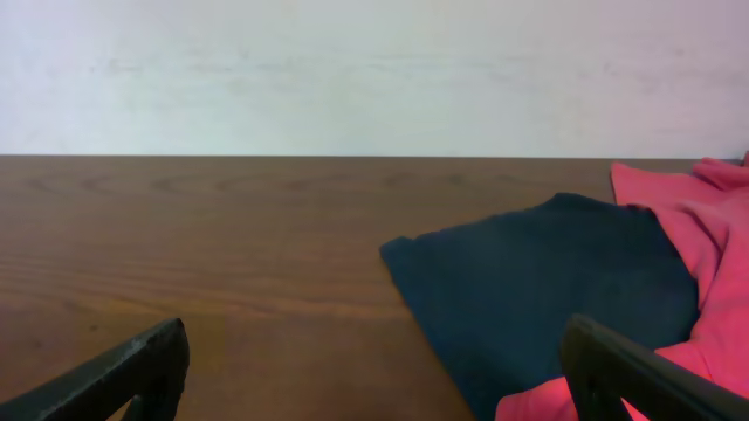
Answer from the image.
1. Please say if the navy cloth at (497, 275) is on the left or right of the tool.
right
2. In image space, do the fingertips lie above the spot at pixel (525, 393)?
yep
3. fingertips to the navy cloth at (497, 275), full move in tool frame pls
right: 11.6cm / down: 13.1cm / forward: 22.3cm
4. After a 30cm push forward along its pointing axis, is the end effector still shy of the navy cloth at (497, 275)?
nope
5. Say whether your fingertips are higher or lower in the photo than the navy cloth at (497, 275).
lower
